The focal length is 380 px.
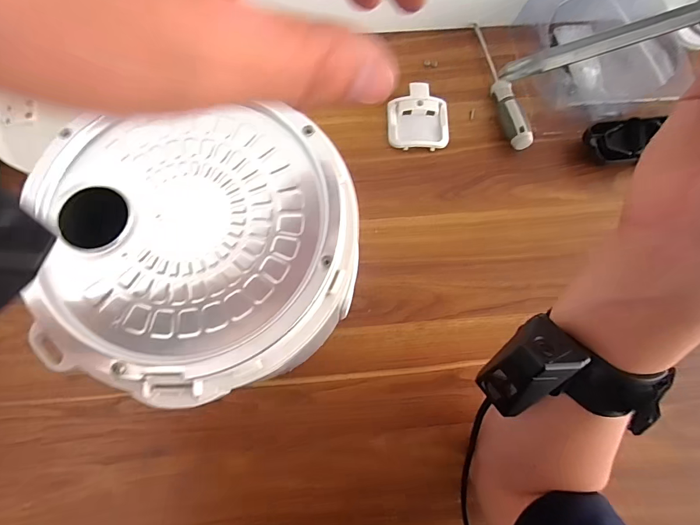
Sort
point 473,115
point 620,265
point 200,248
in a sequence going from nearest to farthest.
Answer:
point 620,265 < point 200,248 < point 473,115

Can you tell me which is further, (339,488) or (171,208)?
(339,488)

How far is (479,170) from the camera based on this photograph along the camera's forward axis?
0.457 m

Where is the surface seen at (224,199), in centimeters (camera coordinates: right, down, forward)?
(-7.7, -3.8, 22.8)

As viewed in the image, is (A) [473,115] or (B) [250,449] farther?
(A) [473,115]

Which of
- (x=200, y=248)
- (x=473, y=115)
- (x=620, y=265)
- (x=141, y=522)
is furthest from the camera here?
(x=473, y=115)

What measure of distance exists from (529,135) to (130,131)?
405mm

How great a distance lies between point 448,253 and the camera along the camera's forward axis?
16.61 inches

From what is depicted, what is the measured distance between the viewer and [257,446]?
359 millimetres

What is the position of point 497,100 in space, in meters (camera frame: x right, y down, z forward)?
(0.179, -0.198, 0.469)

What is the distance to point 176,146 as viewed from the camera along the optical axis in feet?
0.775

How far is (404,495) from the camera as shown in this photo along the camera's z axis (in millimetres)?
365

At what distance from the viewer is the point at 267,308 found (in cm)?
21.0

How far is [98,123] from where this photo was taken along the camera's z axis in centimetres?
23.3

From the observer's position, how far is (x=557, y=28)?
0.512m

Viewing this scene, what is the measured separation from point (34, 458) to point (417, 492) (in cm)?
36.8

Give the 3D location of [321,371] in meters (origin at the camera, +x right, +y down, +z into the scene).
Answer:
(-0.030, 0.110, 0.383)

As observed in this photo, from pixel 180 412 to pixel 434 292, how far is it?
0.286m

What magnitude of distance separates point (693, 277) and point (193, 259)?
0.811ft

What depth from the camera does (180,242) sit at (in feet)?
0.721

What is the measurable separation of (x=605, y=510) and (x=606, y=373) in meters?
0.137

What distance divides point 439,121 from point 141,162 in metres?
0.347

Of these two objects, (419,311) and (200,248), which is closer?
(200,248)
